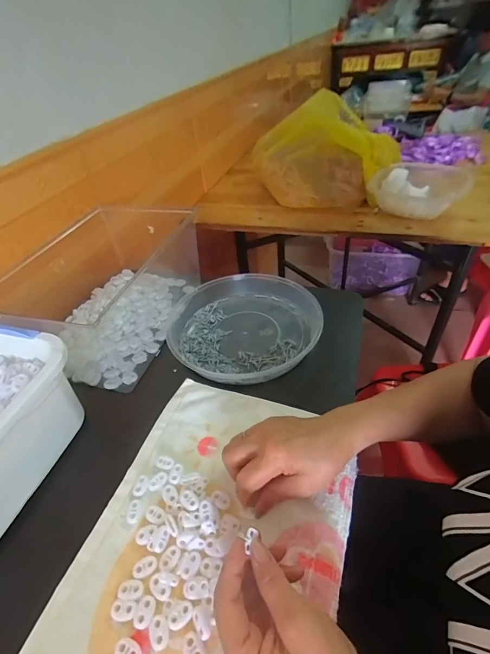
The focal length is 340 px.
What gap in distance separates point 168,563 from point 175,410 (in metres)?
0.170

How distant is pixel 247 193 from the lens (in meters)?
1.026

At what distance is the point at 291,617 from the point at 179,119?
1.040 meters

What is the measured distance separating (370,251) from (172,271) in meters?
1.306

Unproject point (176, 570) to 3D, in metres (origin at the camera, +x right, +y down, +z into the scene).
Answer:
(-0.062, 0.221, 0.305)

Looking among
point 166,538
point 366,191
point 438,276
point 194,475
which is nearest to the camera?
point 166,538

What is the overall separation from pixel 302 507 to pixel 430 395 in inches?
7.15

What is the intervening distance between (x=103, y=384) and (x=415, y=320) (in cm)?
170.3

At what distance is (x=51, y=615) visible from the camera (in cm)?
28.9

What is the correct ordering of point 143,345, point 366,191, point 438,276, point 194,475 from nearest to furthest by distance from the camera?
1. point 194,475
2. point 143,345
3. point 366,191
4. point 438,276

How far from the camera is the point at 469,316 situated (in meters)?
1.661

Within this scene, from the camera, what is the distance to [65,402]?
397 mm

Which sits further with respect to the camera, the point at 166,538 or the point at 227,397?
the point at 227,397

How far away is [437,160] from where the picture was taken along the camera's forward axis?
107.6cm

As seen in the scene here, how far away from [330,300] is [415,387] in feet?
0.710

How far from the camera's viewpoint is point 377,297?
175.4 centimetres

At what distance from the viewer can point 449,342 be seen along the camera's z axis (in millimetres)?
1736

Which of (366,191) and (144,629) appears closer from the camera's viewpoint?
(144,629)

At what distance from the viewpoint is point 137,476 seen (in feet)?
1.245

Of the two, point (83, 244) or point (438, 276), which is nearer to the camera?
point (83, 244)

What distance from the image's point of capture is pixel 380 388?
0.786 m

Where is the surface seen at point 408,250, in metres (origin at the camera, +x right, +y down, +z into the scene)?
(0.526, -0.246, 1.078)

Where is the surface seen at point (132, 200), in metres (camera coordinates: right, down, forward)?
(-0.336, -0.378, 1.005)
